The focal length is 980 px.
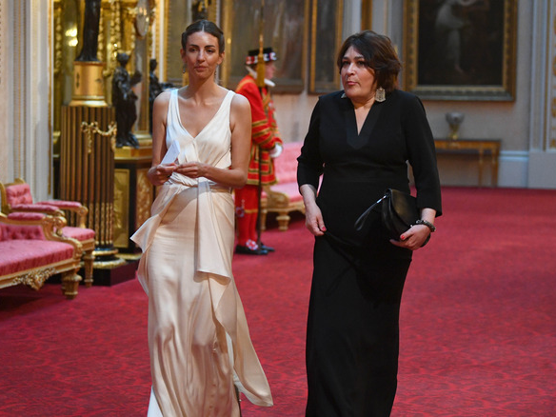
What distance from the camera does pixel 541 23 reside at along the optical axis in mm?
18648

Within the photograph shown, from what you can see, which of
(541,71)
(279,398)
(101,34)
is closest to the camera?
(279,398)

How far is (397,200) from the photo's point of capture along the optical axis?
141 inches

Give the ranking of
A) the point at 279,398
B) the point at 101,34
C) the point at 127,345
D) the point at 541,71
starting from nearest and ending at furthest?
the point at 279,398
the point at 127,345
the point at 101,34
the point at 541,71

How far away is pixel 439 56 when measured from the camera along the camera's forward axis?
1938 cm

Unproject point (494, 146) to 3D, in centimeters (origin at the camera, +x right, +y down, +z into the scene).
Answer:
(416, -120, 1886)

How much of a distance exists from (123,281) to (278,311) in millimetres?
1795

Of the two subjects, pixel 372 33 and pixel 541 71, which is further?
pixel 541 71

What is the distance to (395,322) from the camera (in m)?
3.82

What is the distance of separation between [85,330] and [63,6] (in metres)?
3.63

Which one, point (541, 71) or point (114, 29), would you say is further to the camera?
point (541, 71)

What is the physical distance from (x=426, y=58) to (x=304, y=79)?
4.36 m

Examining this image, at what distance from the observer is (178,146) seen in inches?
156

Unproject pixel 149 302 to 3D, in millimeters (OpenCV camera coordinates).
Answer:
(-527, 386, 4004)

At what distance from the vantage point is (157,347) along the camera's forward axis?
3940 mm

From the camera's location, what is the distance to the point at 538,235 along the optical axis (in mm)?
12006

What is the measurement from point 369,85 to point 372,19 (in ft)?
52.1

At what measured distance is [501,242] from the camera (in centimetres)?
1137

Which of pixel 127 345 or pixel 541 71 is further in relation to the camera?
pixel 541 71

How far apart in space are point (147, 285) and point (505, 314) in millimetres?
4015

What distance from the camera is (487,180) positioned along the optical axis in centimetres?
1925

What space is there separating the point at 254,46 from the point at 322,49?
11.0 ft

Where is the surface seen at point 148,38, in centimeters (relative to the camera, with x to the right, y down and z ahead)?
(-127, -167, 955)
